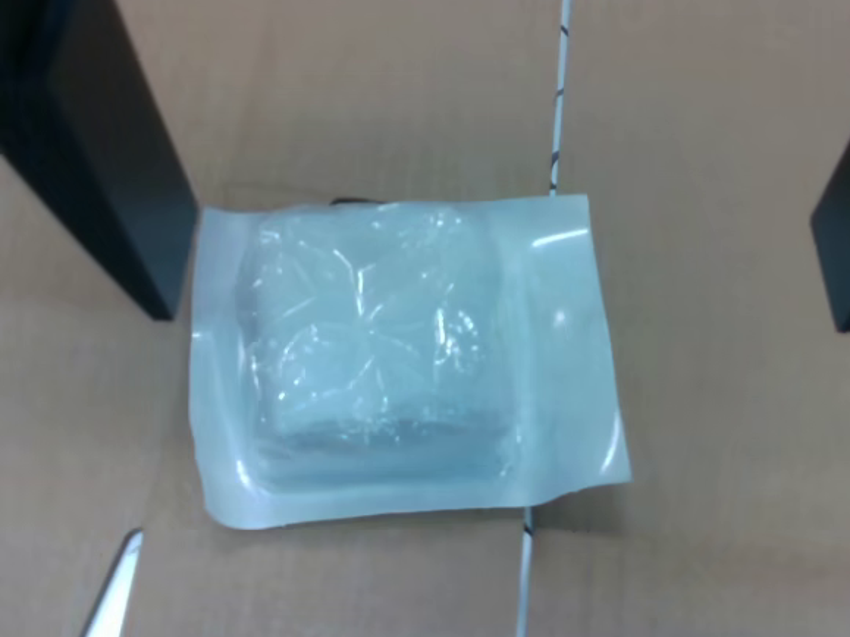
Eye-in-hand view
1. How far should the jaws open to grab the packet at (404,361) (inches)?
3.4
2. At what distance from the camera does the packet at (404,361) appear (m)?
0.171
